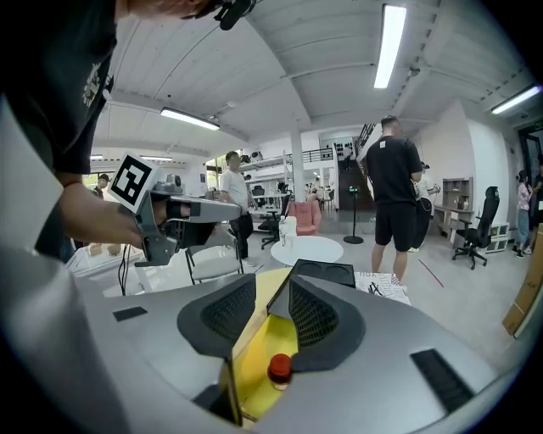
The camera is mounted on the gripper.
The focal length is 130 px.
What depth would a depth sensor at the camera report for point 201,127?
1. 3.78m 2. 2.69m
2.
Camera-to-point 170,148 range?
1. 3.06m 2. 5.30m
1.
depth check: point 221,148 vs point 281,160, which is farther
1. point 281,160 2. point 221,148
2.
